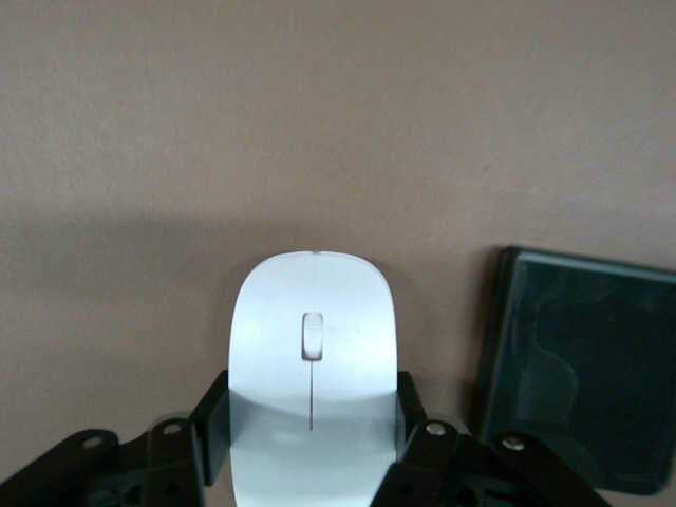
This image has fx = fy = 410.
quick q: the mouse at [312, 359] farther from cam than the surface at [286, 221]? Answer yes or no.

no

